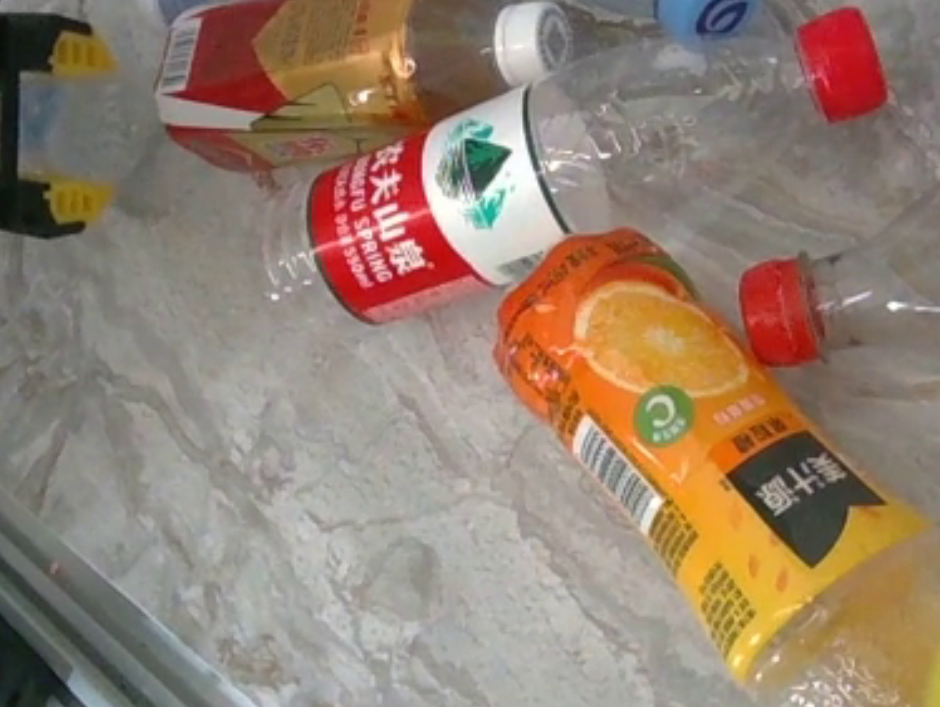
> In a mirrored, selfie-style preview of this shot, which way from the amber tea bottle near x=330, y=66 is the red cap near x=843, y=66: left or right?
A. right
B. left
B
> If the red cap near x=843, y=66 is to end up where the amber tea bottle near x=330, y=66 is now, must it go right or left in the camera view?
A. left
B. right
A
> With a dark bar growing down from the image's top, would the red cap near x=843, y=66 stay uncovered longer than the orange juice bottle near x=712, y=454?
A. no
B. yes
A
